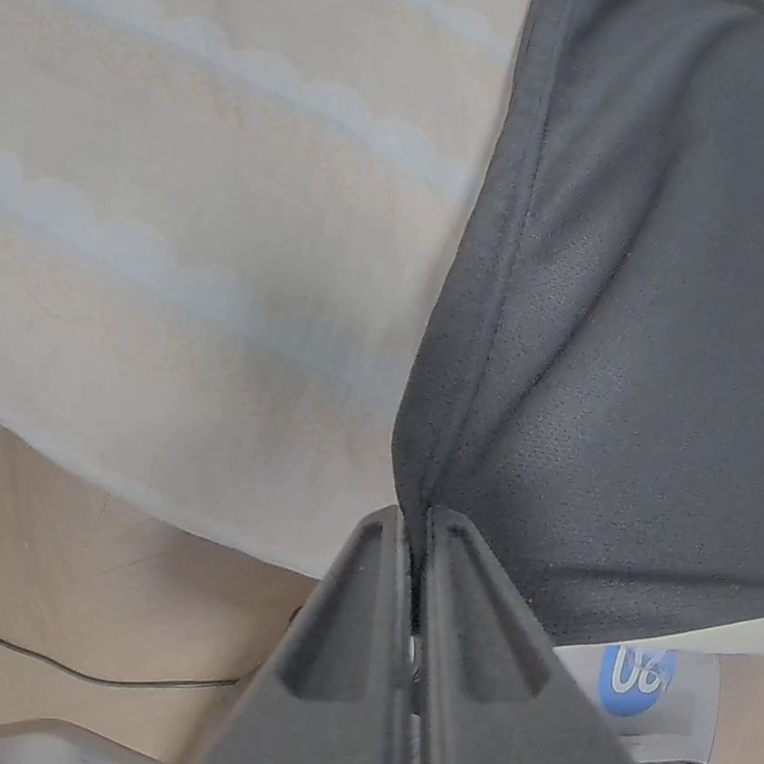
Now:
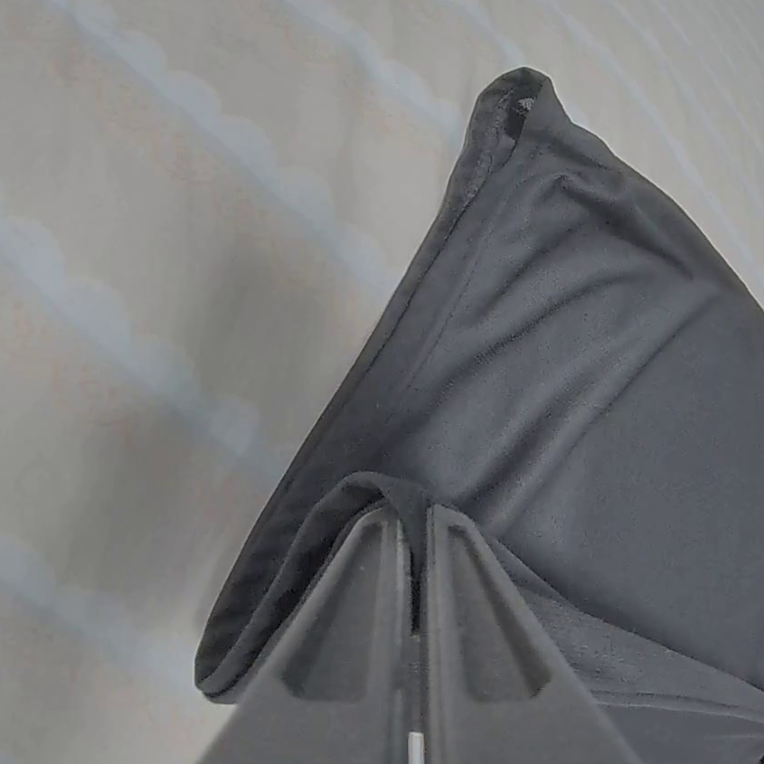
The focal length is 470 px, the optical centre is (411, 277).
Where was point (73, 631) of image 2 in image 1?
[392, 154]
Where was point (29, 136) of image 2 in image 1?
out of view
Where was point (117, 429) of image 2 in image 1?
[394, 19]
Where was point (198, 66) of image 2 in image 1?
out of view
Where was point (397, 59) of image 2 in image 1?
out of view
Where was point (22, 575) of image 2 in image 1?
[341, 112]
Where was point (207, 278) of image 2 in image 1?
out of view
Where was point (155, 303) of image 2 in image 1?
out of view
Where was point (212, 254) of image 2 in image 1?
out of view
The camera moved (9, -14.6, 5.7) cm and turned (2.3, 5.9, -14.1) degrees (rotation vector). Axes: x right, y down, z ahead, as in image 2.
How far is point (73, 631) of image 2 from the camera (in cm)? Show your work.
Match in image 1: (392, 154)
Lens distortion: too large to triangulate
Depth by eye ~ 10.2 cm
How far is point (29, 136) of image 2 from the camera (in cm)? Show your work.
Match in image 1: out of view, so can't triangulate
Depth by eye ~ 12.8 cm
